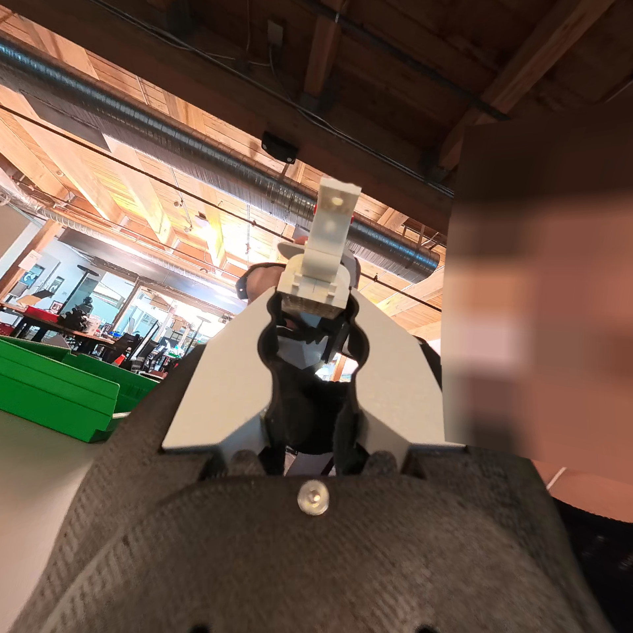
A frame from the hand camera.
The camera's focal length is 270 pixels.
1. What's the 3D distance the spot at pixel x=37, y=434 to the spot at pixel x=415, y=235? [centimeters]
Approx. 362 cm
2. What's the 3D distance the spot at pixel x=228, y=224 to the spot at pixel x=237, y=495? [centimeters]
Approx. 538 cm
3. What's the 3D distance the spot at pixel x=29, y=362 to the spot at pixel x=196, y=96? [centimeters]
Approx. 255 cm
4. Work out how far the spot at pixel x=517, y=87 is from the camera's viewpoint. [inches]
Approx. 65 in
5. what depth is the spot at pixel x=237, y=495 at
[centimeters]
Approx. 5 cm
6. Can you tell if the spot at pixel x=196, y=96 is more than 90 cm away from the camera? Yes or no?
Yes
